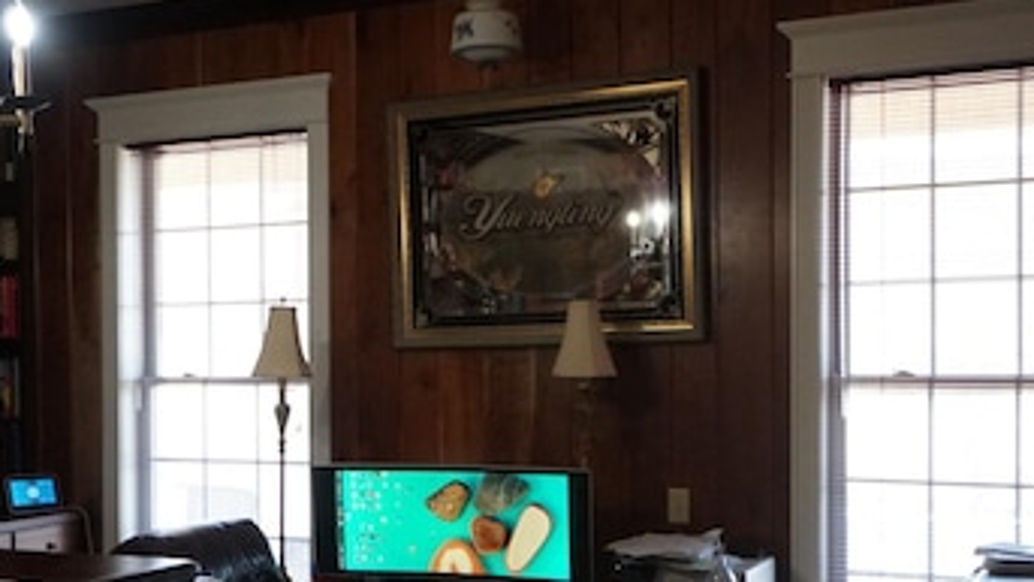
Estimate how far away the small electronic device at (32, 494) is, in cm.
481.6
